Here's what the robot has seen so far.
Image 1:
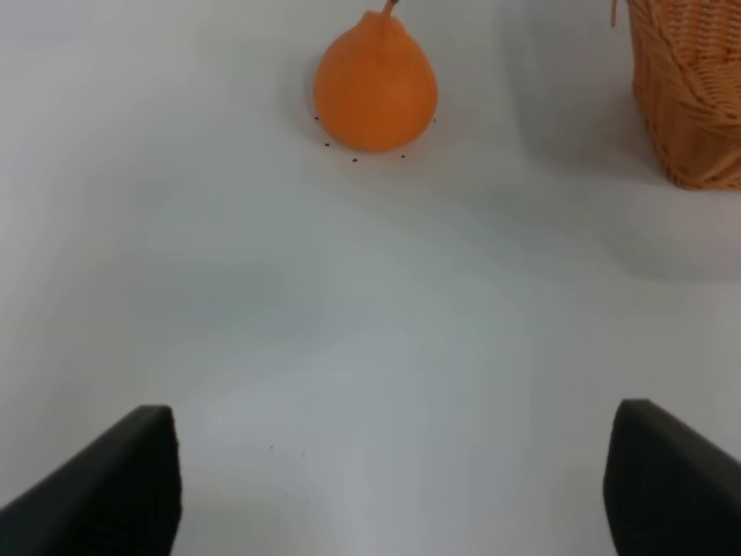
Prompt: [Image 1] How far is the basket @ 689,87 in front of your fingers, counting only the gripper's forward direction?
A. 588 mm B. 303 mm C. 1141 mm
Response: B. 303 mm

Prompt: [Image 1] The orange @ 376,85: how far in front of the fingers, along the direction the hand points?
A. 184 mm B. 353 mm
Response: B. 353 mm

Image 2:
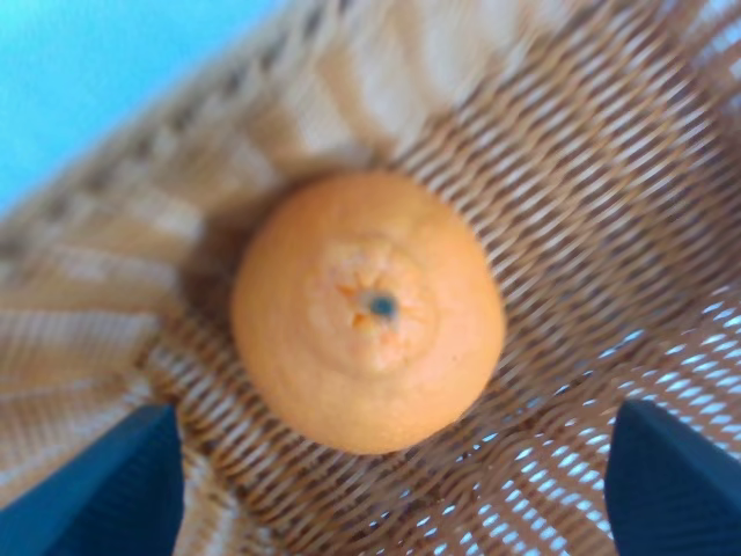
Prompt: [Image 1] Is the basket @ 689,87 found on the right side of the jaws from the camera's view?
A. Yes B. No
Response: A. Yes

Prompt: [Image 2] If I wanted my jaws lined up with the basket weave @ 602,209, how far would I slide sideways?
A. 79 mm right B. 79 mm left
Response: A. 79 mm right

